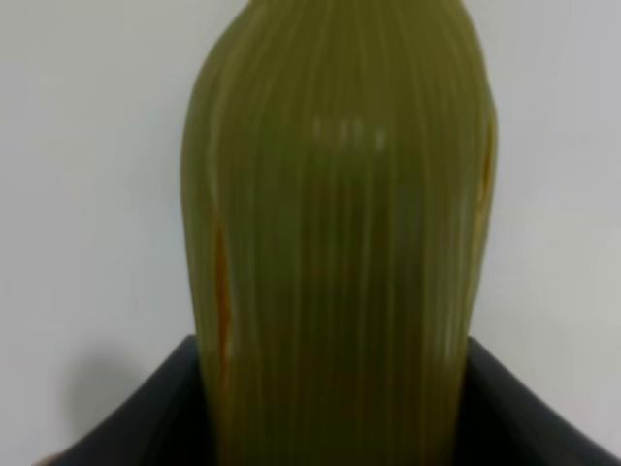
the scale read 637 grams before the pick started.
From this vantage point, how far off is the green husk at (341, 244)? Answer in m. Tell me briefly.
The green husk at (341, 244) lies at roughly 0.083 m from the camera.
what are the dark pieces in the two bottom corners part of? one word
gripper
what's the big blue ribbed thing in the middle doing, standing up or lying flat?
it's olive green, not blue, and i can't tell if it's standing or lying
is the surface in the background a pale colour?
yes, it's pale grey
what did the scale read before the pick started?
the scale read 637 grams.
